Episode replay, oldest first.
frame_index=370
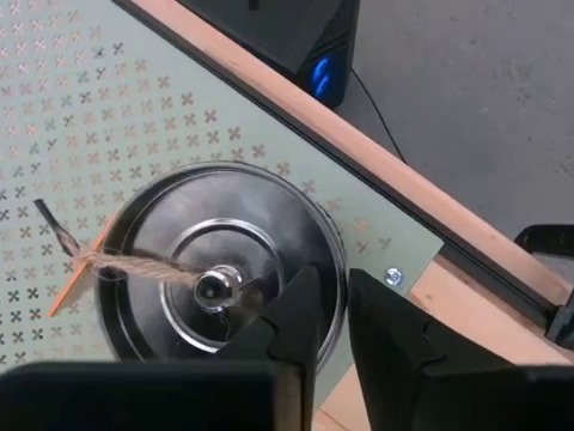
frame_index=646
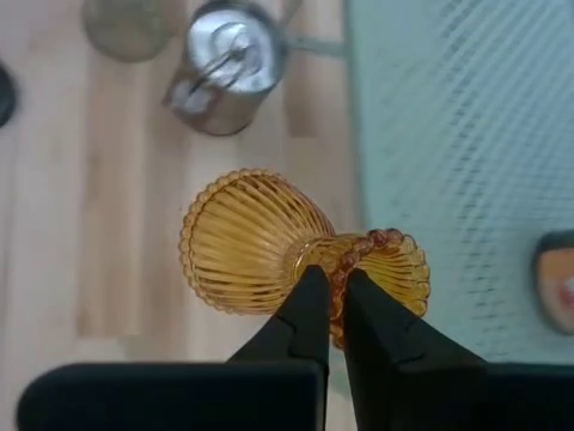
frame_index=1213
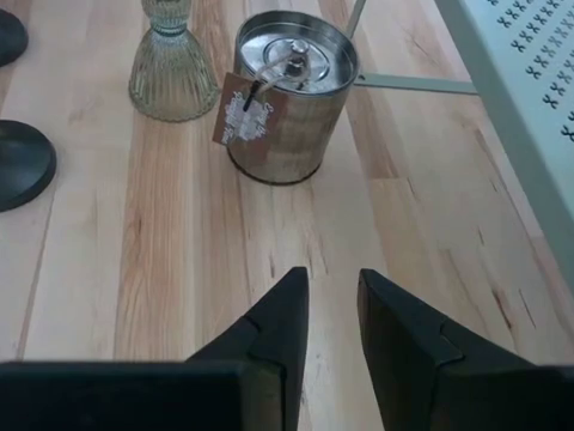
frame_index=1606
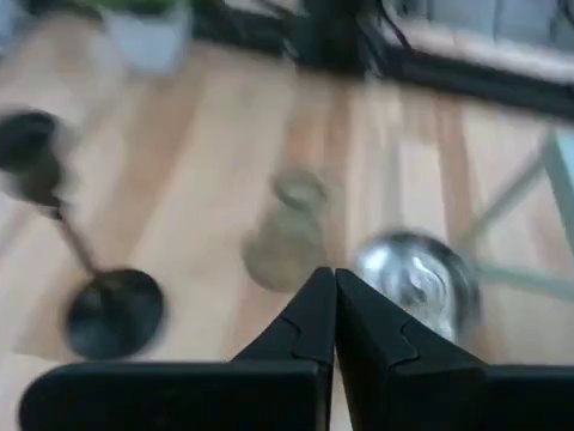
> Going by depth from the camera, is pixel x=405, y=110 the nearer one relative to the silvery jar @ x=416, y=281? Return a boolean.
false
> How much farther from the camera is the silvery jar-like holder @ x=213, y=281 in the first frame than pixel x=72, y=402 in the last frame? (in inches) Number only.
2.7
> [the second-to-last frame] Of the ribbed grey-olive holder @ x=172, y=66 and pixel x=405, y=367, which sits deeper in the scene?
ribbed grey-olive holder @ x=172, y=66
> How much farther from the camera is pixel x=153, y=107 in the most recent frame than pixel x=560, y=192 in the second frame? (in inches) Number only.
4.7
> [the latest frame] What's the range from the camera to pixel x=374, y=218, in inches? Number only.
14.1
